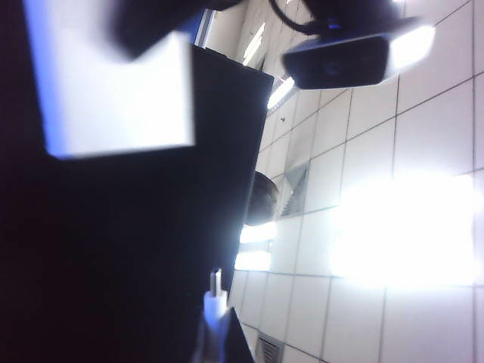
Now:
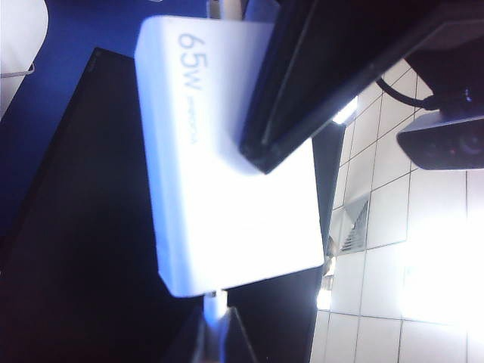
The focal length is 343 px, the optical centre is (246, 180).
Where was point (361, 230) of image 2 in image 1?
[299, 196]
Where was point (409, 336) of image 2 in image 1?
[336, 290]
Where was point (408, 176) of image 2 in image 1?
[344, 145]
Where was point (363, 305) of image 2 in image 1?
[298, 265]
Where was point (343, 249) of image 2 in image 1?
[283, 214]
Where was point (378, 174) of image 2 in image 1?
[317, 143]
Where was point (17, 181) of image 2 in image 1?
out of view
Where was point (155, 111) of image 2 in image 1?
moved
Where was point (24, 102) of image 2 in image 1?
out of view
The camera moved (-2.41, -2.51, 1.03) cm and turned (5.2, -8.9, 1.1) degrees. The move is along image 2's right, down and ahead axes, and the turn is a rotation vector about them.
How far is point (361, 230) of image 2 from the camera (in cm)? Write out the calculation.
Match in image 1: (299, 196)
Lens distortion: small
With the camera's turn undone = (299, 196) rotated by (-5.2, 8.9, -1.1) degrees = (357, 227)
Parallax in x = 357 - 361 = -4 px, too small to triangulate
Depth by eye: about 306.4 cm
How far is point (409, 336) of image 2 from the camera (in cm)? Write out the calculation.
Match in image 1: (336, 290)
Lens distortion: small
With the camera's turn undone = (336, 290) rotated by (-5.2, 8.9, -1.1) degrees = (403, 331)
Parallax in x = 403 - 409 = -6 px, too small to triangulate
Depth by eye: about 213.3 cm
